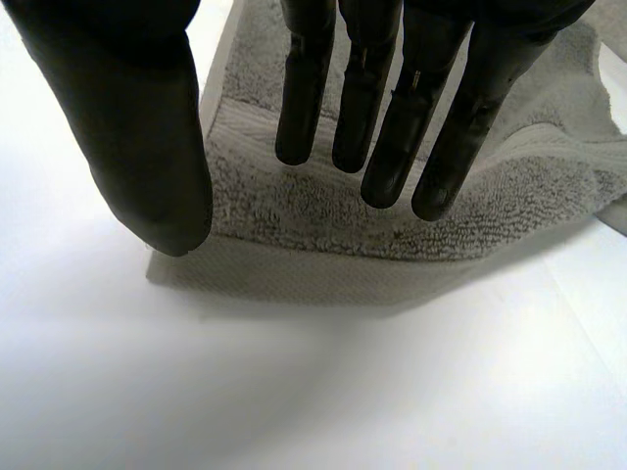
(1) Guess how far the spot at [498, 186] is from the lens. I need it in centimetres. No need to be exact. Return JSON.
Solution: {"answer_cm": 19}
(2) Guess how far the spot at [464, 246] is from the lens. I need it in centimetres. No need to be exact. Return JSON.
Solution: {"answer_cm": 17}
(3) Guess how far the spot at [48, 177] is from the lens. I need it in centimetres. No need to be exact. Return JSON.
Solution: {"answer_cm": 14}
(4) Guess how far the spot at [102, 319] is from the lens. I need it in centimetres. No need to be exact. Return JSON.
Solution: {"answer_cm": 12}
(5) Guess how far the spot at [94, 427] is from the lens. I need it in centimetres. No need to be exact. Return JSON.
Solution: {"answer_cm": 10}
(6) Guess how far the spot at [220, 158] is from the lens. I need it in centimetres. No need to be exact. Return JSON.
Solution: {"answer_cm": 16}
